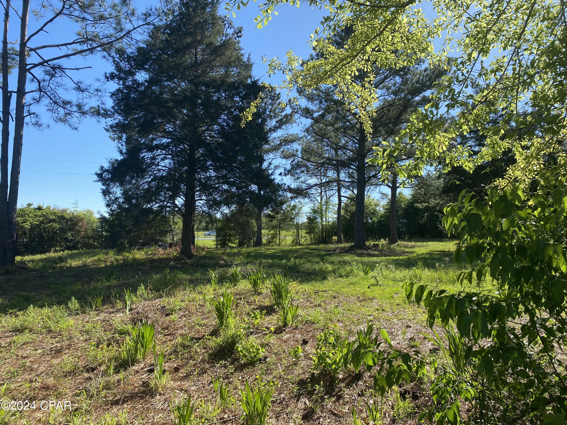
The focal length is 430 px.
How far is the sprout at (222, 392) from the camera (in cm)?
363.0
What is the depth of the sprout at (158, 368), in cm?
385.0
